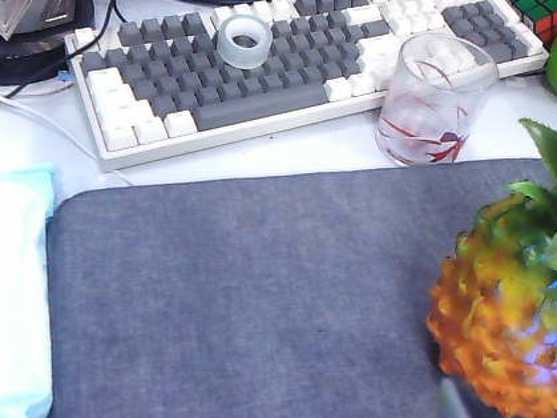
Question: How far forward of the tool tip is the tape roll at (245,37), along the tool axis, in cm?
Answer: The along-axis distance from the fingertips to the tape roll at (245,37) works out to 43.8 cm.

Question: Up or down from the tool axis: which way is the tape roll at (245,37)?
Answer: To aim directly at the tape roll at (245,37), the end effector must shift, in its own frame, down.

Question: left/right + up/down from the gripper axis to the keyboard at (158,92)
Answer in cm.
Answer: Aligning the claw with the keyboard at (158,92) in the gripper's frame takes 8.2 cm to the left and 12.4 cm down.

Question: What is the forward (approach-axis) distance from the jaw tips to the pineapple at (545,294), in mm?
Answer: The axial distance from the jaws to the pineapple at (545,294) is 148 mm.

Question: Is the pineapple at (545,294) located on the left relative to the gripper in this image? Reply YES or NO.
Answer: NO

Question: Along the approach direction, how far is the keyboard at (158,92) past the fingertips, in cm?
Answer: The forward offset of the keyboard at (158,92) from the gripper's fingertips along the gripper's pointing direction is 38.2 cm.

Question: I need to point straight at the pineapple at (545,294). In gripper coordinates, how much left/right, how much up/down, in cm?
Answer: To line the gripper up with the pineapple at (545,294) in its own frame, it should move 13.7 cm to the right and 11.9 cm down.

